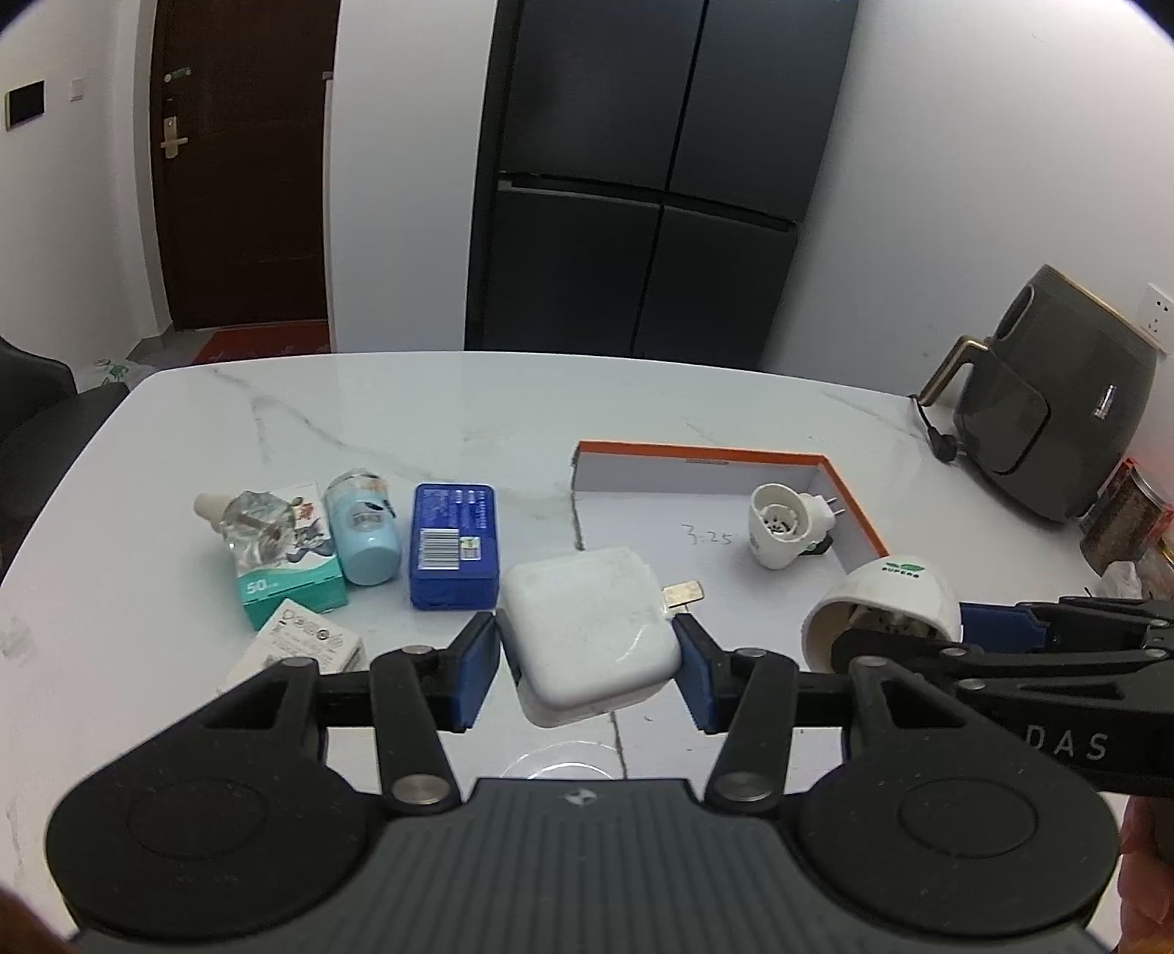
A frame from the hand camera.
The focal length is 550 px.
Q: If the white square adapter and the white paper packet at [304, 643] were lined up directly in front of the lens without changing how far each is from it, which would stay fully visible, the white paper packet at [304, 643] or the white square adapter?
A: The white square adapter
Q: If the white square adapter had been mistakenly moved to exactly where the white paper packet at [304, 643] is, which way would it need to go back in the image, right or left?
A: Right
Q: If the photo were cut vertically halfway between the white square adapter and the white paper packet at [304, 643], would the white square adapter be on the left or right piece?
A: Right
Q: If a sonar at the camera pinged, whose echo would come back last, the white square adapter or the white paper packet at [304, 643]?
A: The white paper packet
